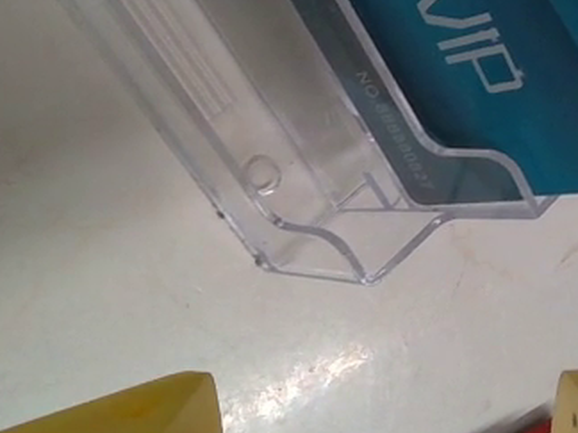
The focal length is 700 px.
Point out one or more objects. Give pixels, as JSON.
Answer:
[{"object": "clear plastic slotted rack", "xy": [163, 57]}]

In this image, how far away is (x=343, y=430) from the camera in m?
0.17

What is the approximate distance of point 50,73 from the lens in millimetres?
128

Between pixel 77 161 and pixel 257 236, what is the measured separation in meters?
0.04

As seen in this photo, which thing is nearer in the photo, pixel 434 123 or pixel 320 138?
pixel 434 123

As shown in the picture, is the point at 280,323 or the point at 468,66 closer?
the point at 468,66

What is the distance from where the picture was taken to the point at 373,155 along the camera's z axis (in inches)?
6.42

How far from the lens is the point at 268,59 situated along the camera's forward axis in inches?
5.79

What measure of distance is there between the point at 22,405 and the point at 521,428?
5.29 inches

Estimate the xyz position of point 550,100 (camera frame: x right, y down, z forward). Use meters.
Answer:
(0.041, -0.018, 0.106)

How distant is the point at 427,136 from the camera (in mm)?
128

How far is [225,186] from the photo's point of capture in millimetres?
147

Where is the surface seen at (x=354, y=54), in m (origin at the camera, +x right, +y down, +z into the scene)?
(0.012, -0.030, 0.126)

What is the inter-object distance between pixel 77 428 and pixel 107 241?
0.199 feet

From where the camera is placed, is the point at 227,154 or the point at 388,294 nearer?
the point at 227,154

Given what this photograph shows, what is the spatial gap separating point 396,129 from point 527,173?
1.04 inches

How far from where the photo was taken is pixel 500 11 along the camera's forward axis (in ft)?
0.33

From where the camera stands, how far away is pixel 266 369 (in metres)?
0.16
